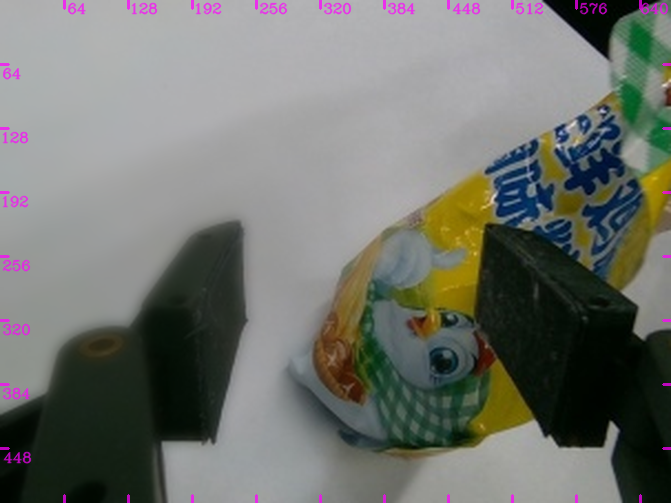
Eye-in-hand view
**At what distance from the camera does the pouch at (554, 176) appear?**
153 mm

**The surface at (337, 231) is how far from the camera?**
280 mm

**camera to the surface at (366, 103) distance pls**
350 mm

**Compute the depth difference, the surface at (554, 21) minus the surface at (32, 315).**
367 mm

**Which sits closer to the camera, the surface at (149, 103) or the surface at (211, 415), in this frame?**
The surface at (211, 415)

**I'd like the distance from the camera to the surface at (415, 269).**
170 mm

